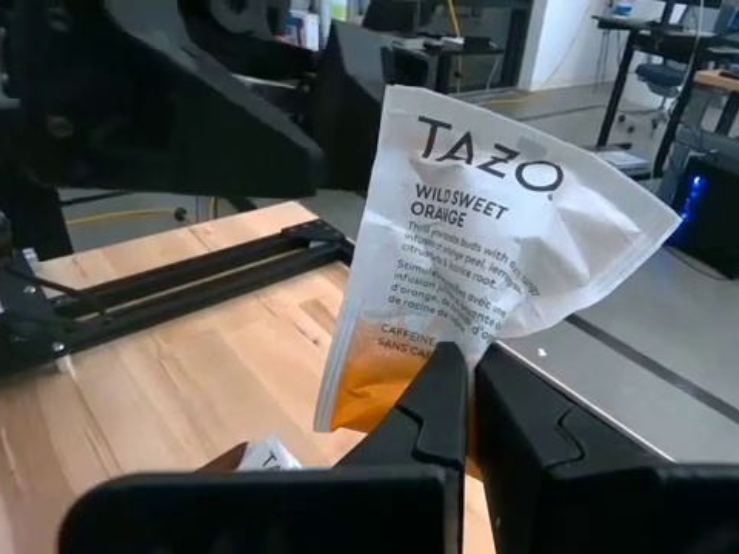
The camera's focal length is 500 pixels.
### Does the gap between the lens and point (470, 190) exceed 7 centimeters?
Yes.

### Does the gap between the lens and point (137, 88) exceed 6 centimeters?
Yes.

### Does the gap between the lens and point (478, 83) exceed 270 centimeters?
Yes.

